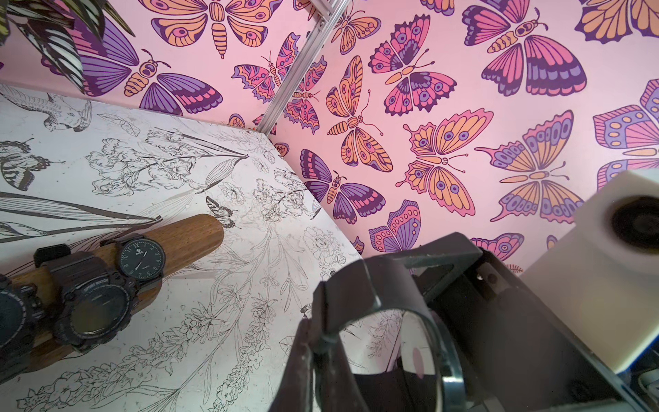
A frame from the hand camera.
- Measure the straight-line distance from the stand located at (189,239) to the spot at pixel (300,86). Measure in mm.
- 652 mm.
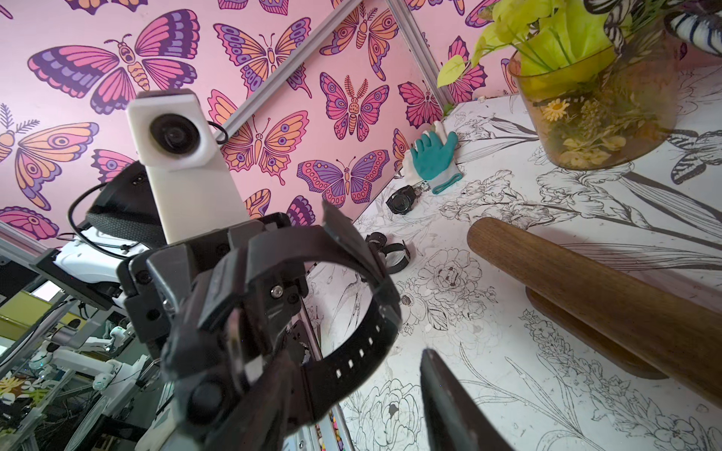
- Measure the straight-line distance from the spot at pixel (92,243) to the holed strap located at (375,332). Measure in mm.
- 372 mm.
